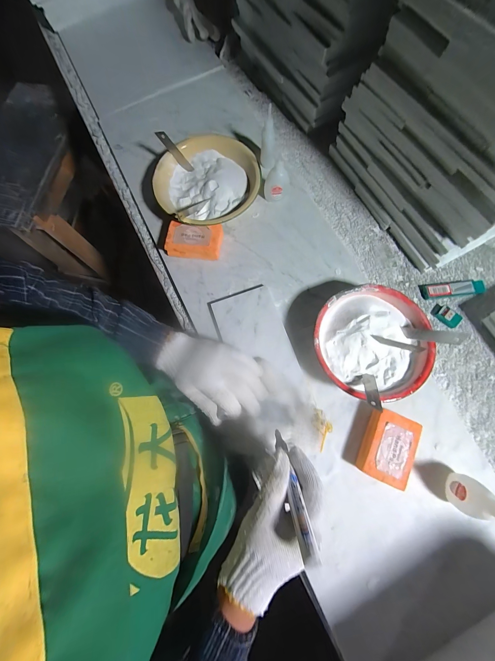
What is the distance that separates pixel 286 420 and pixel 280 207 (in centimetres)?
37.7

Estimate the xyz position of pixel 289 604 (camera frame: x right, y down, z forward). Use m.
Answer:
(0.180, 1.167, 1.051)

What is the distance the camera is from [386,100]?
36.3 centimetres

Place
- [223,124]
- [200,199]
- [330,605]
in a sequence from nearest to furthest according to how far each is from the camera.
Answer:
[330,605]
[200,199]
[223,124]

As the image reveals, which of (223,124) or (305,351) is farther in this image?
(223,124)

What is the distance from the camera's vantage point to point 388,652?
31.4 cm

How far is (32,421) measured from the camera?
15.6cm

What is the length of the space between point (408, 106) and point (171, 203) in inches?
15.21

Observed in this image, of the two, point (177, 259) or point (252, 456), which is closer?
point (252, 456)

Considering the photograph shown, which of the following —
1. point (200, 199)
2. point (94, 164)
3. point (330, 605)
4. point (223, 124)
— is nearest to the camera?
point (330, 605)

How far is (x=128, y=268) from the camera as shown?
1387 millimetres

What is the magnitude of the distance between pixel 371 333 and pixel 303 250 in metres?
0.188

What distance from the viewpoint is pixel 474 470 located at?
1.162ft

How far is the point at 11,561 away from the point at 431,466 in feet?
1.499

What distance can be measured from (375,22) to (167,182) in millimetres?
380

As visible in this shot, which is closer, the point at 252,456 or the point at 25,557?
the point at 25,557

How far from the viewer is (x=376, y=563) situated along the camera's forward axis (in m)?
0.332

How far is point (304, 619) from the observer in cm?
101.3

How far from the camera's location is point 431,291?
422 mm

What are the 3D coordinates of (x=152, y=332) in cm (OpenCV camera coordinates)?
(-13.5, 0.2, 34.8)

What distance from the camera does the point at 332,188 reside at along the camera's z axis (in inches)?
19.13

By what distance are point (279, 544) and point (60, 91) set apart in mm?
1321

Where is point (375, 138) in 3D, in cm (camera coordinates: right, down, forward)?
(21.4, -32.2, 41.3)
